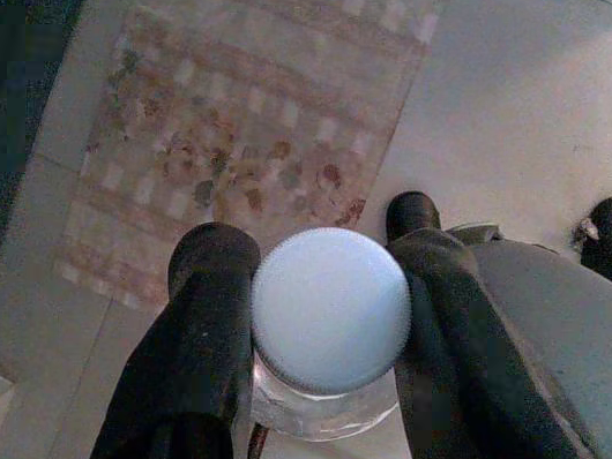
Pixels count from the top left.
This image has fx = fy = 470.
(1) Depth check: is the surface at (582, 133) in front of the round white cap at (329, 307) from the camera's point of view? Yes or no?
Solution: No.
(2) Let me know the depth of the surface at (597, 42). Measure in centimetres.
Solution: It's 58.8 cm away.
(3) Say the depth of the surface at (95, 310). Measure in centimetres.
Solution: About 70.0 cm from the camera.
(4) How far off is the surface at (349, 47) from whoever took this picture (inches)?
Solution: 24.0 in, roughly.
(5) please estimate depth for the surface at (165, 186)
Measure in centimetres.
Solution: 65.8 cm from the camera.
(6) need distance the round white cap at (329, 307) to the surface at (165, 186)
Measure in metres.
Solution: Close to 0.616 m.
